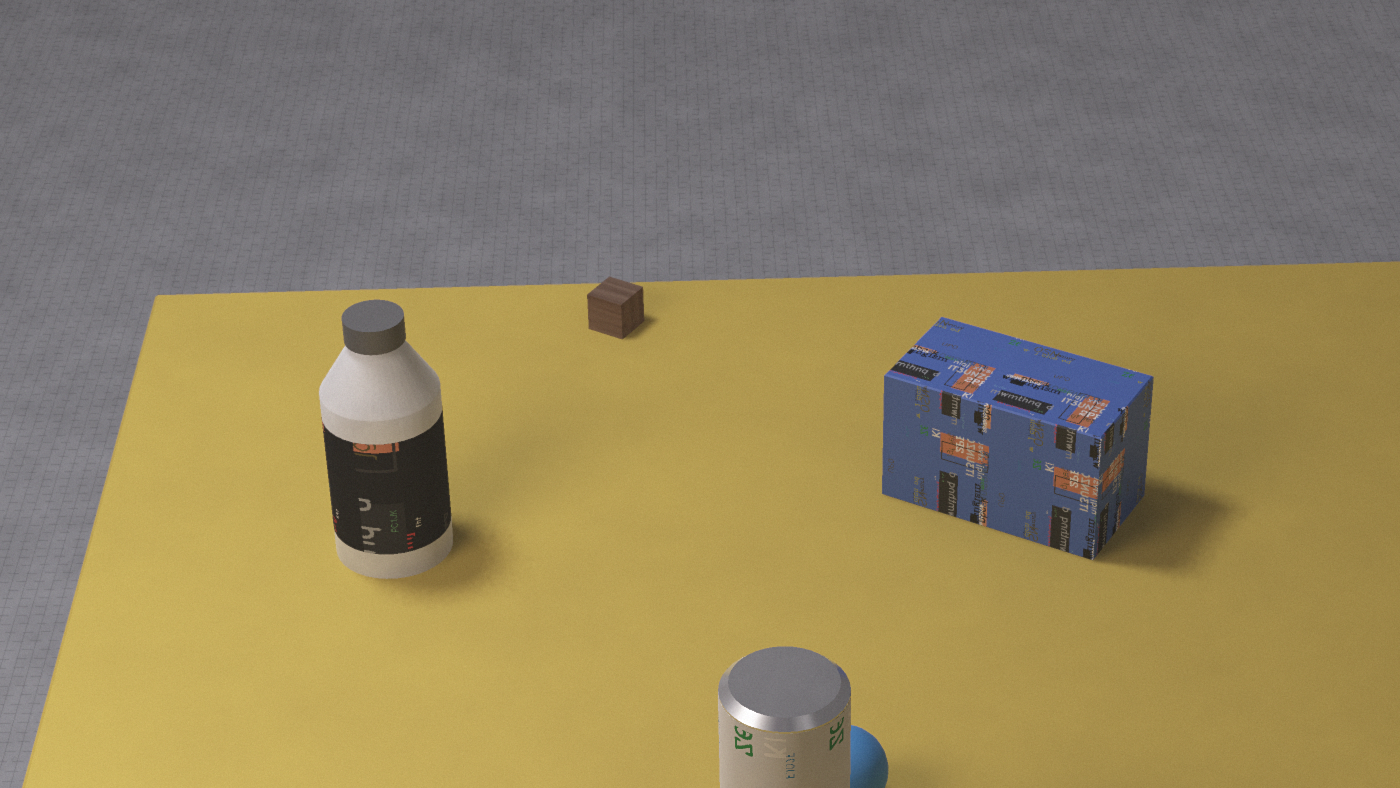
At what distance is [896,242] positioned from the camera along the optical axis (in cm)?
294.0

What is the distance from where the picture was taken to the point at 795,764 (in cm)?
112.4

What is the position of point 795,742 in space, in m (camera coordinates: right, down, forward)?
(0.037, 0.137, 1.118)

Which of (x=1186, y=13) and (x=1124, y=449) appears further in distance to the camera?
(x=1186, y=13)

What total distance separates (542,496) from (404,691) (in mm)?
168

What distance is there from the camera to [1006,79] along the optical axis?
3244 millimetres

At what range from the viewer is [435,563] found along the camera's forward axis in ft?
4.687

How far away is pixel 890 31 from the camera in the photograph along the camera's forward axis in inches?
132.03

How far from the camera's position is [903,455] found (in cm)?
145.2

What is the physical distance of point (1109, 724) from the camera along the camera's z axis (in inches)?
51.81

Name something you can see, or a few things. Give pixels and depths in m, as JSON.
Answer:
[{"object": "bottle", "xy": [385, 448], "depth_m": 1.378}]

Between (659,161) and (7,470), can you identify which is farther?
(659,161)

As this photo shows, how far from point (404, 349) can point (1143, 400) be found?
1.206 ft

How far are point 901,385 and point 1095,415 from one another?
0.326ft

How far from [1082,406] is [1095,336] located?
20.0 centimetres

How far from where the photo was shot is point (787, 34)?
335.2cm

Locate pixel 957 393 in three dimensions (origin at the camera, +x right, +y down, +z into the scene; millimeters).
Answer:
(128, 0, 1417)

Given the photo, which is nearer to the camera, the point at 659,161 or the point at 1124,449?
the point at 1124,449
